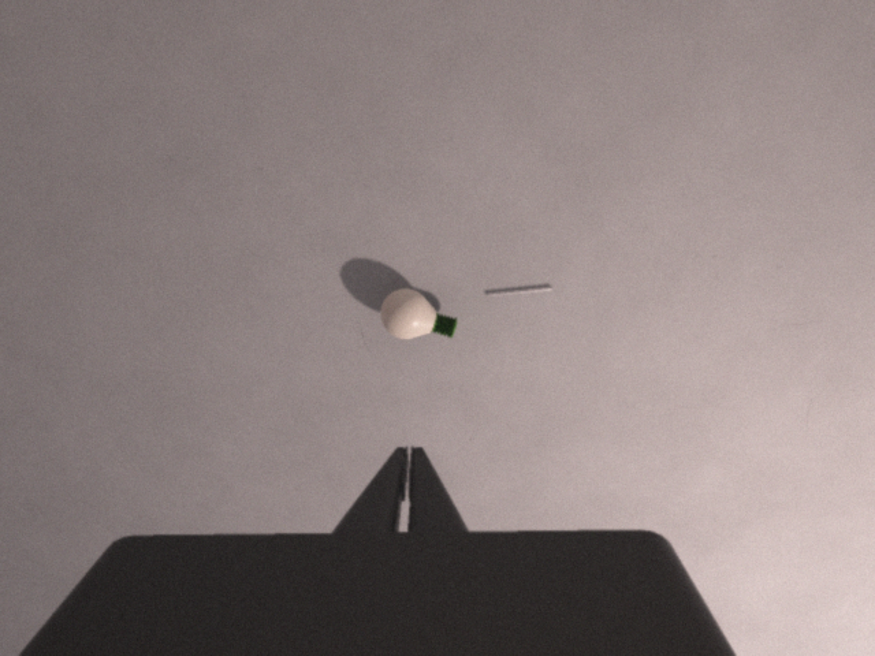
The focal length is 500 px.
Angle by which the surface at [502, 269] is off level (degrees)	0
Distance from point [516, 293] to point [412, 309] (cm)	7
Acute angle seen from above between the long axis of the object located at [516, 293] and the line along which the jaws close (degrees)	6
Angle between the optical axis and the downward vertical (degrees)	27
